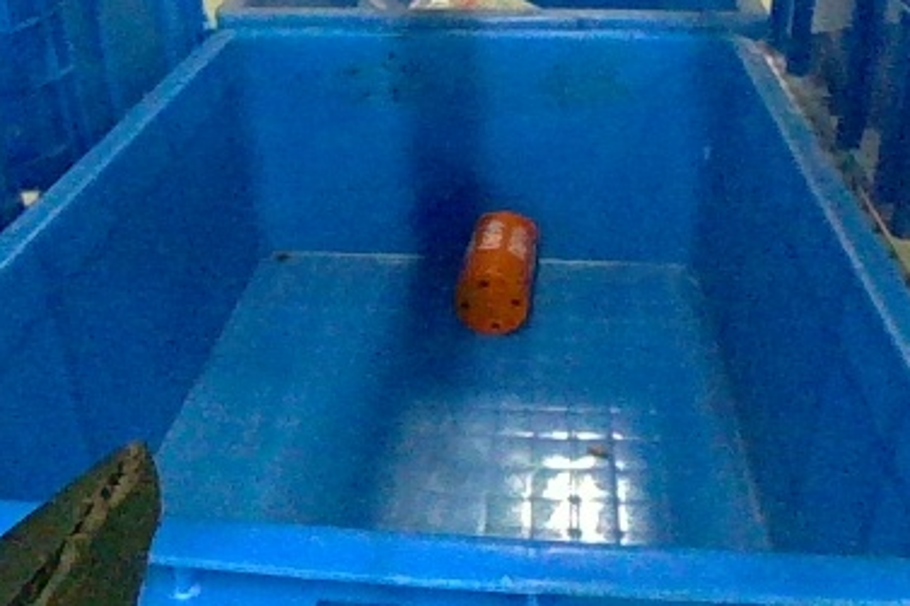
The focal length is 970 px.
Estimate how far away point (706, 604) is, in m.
0.227
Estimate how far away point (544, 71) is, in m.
0.609
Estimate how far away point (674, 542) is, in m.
0.445
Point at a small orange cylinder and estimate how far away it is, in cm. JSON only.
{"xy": [500, 257], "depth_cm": 59.8}
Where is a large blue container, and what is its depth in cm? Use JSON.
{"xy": [619, 510], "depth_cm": 46.7}
